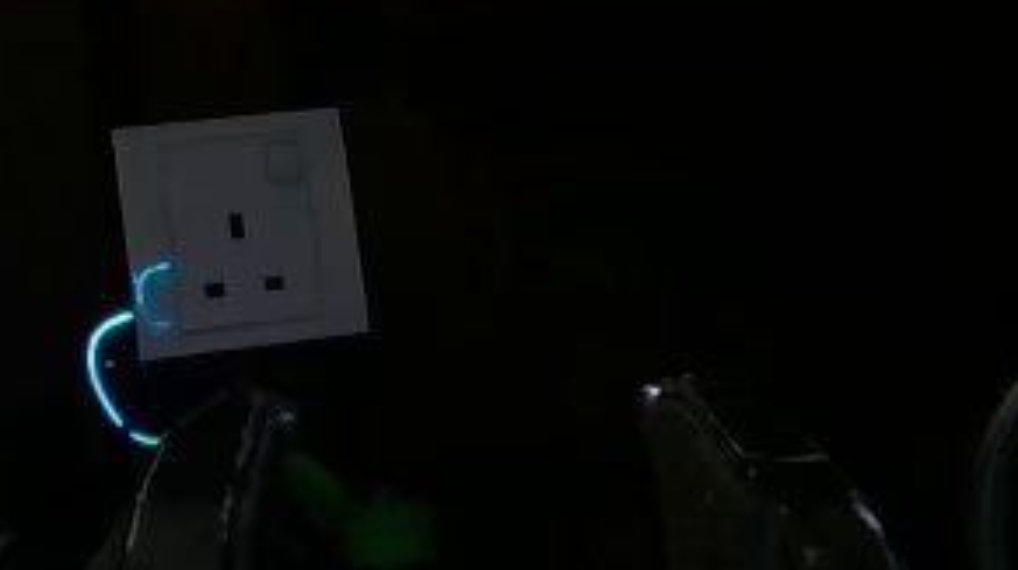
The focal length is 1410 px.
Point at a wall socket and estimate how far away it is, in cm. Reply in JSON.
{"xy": [236, 204], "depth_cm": 51.6}
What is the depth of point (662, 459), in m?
0.107
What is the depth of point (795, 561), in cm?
8.0
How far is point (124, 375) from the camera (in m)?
0.507
